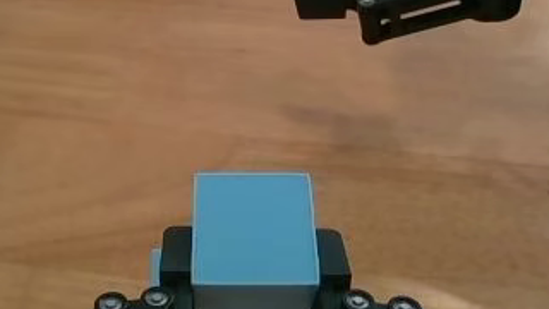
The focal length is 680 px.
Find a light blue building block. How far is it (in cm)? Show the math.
Pixel: (254, 236)
Edge pixels: (193, 249), (316, 249)
Apparent size = 316 - 193 = 123 px
True size: about 3.0 cm
Depth = focal length * true size / apparent size = 680 * 3.0 / 123 = 16.6 cm
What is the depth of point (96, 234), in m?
0.279
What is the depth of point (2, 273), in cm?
26.8
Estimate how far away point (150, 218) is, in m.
0.284
